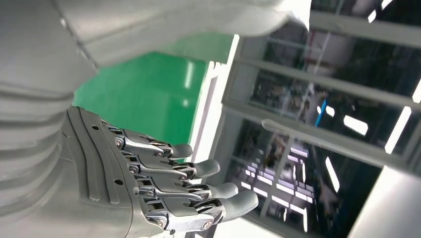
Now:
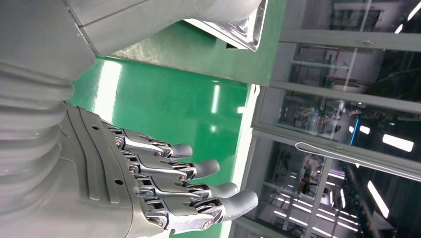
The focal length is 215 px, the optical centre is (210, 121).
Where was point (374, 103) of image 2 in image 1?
[339, 87]
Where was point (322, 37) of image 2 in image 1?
hidden
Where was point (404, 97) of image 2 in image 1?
[367, 83]
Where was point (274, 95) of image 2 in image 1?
[248, 72]
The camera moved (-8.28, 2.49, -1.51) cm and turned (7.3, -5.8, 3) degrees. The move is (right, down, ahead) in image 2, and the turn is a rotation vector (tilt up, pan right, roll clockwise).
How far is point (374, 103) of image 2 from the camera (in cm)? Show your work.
In image 1: (339, 87)
Lens distortion: small
Without the rotation = (339, 87) rotated by (-7.3, 5.8, -3) degrees = (367, 106)
Parallax in x = 367 - 374 = -7 px, too small to triangulate
Depth by eye ≈ 227.9 cm
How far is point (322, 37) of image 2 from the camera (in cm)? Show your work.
In image 1: hidden, so can't triangulate
Depth by eye ≈ 255.8 cm
